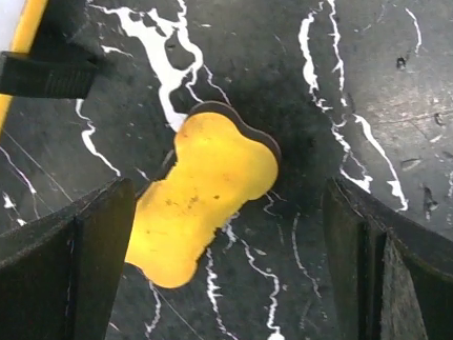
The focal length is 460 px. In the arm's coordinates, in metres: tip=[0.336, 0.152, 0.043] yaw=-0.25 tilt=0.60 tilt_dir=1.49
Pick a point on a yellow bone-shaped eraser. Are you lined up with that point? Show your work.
Yellow bone-shaped eraser: at (200, 199)
Spot straight below the gripper: (229, 179)
Error right in the image ≈ -0.010 m
Error up in the image ≈ -0.008 m
Image right, in the arm's axes = (cos(yaw), sin(yaw)) = (cos(-0.25), sin(-0.25)) = (0.969, -0.247)
Image up, in the arm's axes = (-sin(yaw), cos(yaw)) = (0.247, 0.969)
Move = error right · image right + error up · image up = -0.010 · (0.969, -0.247) + (-0.008) · (0.247, 0.969) = (-0.012, -0.005) m
Target = tip + move = (0.336, 0.152) + (-0.012, -0.005) = (0.324, 0.147) m
Distance to move = √((-0.012)² + (-0.005)²) = 0.013 m
Lined up (within 0.02 m)? 0.013 < 0.02, so yes
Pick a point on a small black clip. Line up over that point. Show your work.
Small black clip: at (45, 74)
Spot straight below the gripper: (229, 179)
Error right in the image ≈ -0.057 m
Error up in the image ≈ 0.036 m
Image right, in the arm's axes = (cos(yaw), sin(yaw)) = (cos(-0.25), sin(-0.25)) = (0.969, -0.247)
Image up, in the arm's axes = (-sin(yaw), cos(yaw)) = (0.247, 0.969)
Move = error right · image right + error up · image up = -0.057 · (0.969, -0.247) + 0.036 · (0.247, 0.969) = (-0.046, 0.049) m
Target = tip + move = (0.336, 0.152) + (-0.046, 0.049) = (0.290, 0.201) m
Distance to move = √((-0.046)² + 0.049²) = 0.067 m
Already lined up (within 0.02 m)? 0.067 ≥ 0.02, so no
